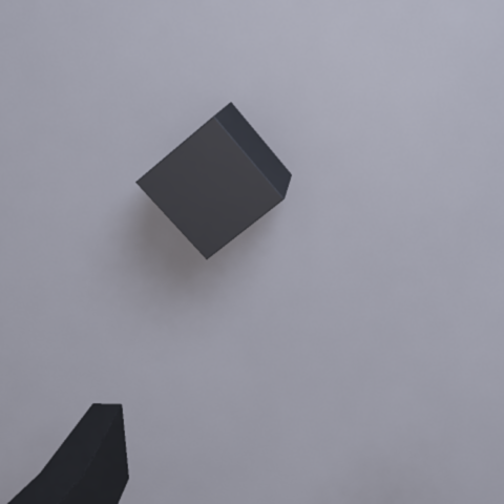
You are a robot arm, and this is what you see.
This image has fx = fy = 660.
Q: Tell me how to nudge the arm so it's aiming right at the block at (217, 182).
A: That's 1.0 inches left and 2.3 inches up.
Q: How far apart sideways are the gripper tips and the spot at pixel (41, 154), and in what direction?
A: 3.0 inches left, approximately.
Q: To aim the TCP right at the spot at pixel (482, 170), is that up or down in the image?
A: Shift up.
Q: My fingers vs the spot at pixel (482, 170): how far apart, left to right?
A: I'd say 1.8 inches right.
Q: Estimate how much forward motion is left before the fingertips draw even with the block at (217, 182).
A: The block at (217, 182) is 0.9 inches ahead.
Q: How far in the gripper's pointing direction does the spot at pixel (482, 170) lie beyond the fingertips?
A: Something like 1.8 inches.
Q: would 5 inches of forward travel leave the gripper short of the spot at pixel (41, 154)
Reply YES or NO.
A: NO.
